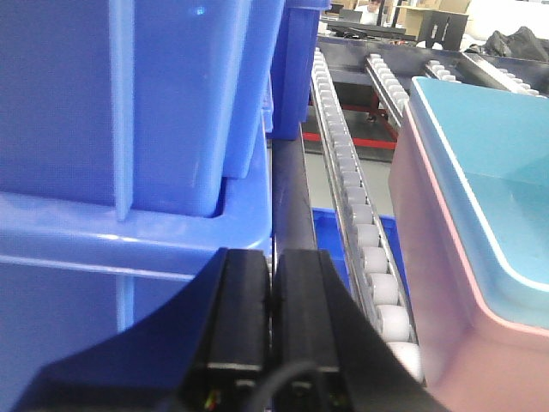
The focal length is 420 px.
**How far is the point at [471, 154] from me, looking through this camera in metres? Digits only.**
0.480

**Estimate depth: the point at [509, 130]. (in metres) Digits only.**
0.450

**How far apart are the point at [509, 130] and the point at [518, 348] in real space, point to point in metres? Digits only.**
0.303

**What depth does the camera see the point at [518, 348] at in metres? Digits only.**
0.217

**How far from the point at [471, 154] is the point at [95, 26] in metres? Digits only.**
0.447

